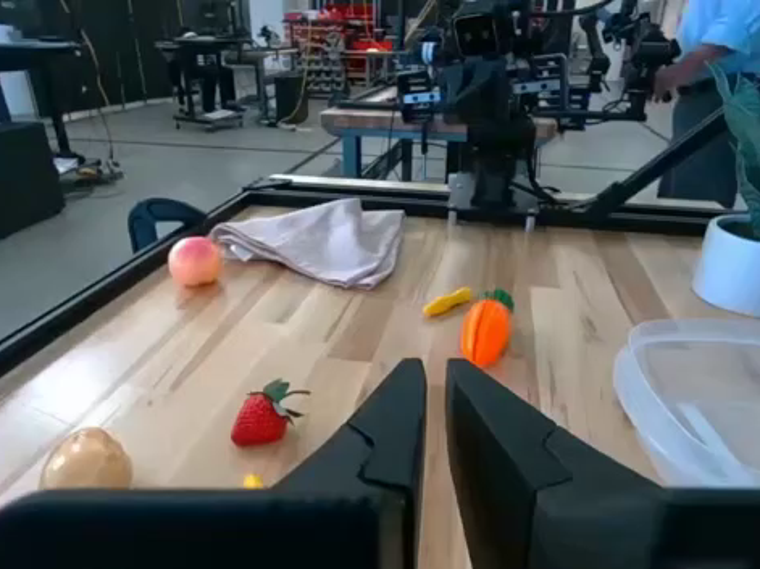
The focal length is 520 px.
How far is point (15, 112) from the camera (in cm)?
382.0
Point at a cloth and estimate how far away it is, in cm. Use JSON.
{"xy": [333, 240], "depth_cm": 60.0}
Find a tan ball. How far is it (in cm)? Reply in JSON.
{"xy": [89, 460], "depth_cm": 27.2}
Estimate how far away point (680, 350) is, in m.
0.43
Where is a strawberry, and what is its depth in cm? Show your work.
Position in the image: (265, 418)
Edge pixels: (255, 444), (286, 382)
Size in pixels = sqrt((286 - 255)^2 + (444 - 382)^2) = 69 px
Real size ≈ 4.3 cm
Depth = focal length * real size / size in pixels = 520 * 4.3 / 69 = 32.4 cm
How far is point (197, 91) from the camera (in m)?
5.36
